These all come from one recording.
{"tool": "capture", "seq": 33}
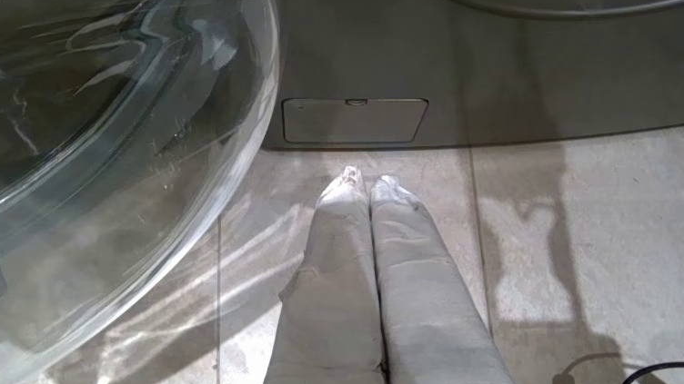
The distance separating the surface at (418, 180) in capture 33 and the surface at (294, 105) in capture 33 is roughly 212 mm.
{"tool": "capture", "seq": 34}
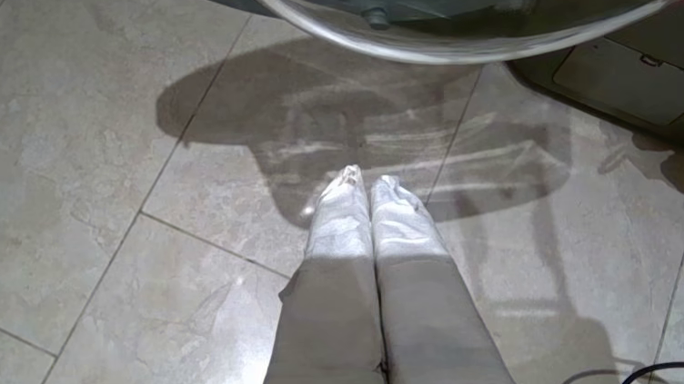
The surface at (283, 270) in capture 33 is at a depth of 737 mm.
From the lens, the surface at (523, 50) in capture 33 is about 598 mm away.
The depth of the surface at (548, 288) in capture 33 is 754 mm.
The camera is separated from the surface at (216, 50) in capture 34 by 842 mm.
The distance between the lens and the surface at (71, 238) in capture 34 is 735 mm.
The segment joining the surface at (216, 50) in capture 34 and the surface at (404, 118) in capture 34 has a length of 281 mm.
